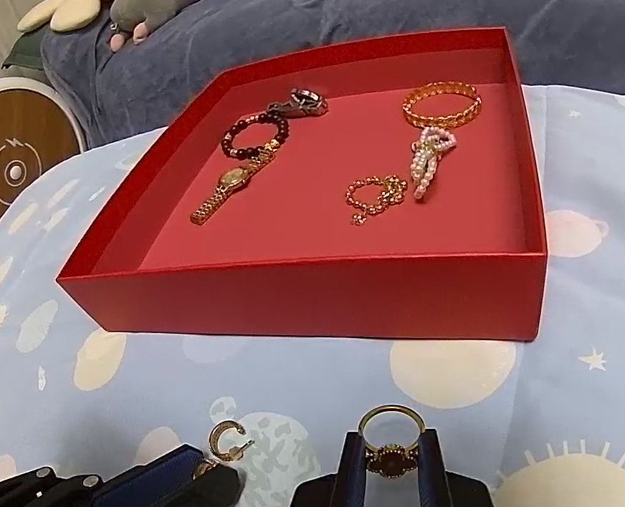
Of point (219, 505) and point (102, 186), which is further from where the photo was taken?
point (102, 186)

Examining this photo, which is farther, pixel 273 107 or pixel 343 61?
pixel 273 107

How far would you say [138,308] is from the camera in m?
0.213

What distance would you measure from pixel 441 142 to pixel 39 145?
113.8 centimetres

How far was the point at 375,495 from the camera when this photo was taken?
0.447 feet

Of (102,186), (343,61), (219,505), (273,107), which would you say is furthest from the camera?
(102,186)

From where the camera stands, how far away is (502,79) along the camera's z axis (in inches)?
11.82

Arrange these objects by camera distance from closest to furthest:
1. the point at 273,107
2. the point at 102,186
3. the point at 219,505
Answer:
the point at 219,505
the point at 273,107
the point at 102,186

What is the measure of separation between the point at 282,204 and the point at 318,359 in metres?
0.118

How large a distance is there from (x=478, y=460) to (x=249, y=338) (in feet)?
0.389

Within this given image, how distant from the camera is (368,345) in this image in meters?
0.181

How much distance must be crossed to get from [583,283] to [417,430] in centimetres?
9.7

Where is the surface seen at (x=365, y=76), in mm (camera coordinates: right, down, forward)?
(37, -144, 337)

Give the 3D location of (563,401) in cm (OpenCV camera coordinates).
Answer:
(9.1, 5.2, 13.5)

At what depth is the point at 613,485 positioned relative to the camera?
106mm

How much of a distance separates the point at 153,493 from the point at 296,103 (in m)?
0.301

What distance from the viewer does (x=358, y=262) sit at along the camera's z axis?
0.148m

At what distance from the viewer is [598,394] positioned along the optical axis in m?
0.131

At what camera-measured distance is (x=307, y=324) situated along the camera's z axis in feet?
0.612

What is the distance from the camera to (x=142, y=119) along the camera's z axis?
1.046 metres

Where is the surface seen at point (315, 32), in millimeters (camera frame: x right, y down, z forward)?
(-10, -424, 771)

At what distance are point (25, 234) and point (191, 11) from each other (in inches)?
31.59

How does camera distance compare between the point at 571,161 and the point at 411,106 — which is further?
the point at 411,106
